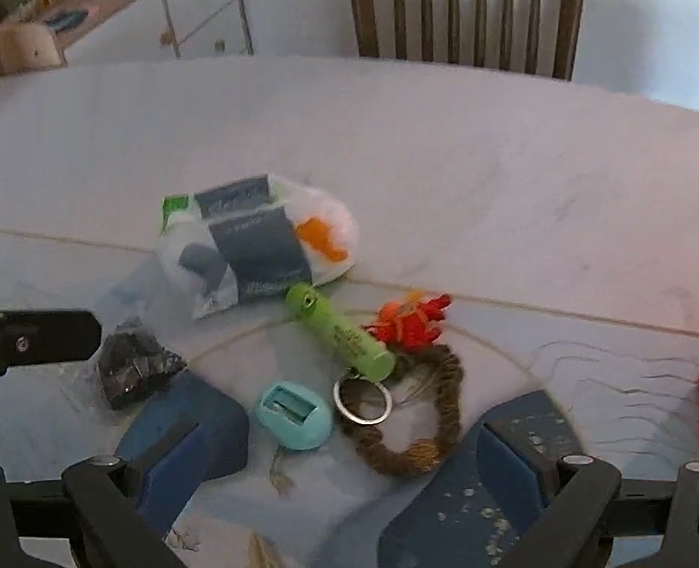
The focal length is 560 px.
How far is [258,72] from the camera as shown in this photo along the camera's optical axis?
1.834 ft

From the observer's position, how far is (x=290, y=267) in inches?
12.99

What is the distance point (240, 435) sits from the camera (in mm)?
273

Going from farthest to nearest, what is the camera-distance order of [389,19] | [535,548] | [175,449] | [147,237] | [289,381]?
[389,19], [147,237], [289,381], [175,449], [535,548]

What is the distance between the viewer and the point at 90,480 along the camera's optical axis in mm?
81

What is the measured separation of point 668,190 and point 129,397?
397mm

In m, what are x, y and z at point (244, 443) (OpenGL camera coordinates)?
(-0.053, -0.080, -0.271)

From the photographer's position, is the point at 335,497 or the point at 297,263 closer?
the point at 335,497

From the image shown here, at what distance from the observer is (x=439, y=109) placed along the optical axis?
47.0 cm

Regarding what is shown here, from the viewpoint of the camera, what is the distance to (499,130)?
0.442m

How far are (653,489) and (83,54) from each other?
2.891 feet

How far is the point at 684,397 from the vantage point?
0.260 metres

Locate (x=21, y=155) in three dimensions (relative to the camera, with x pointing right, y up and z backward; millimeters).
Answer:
(-347, 139, -512)

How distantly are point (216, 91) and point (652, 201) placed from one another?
0.419 m

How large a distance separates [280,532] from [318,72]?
0.449 meters

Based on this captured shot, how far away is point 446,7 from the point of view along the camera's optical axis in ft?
3.328

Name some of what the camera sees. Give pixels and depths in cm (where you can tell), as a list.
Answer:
- key ring (363,399)
- teal case (294,414): 26.1 cm

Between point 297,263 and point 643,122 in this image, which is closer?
point 297,263
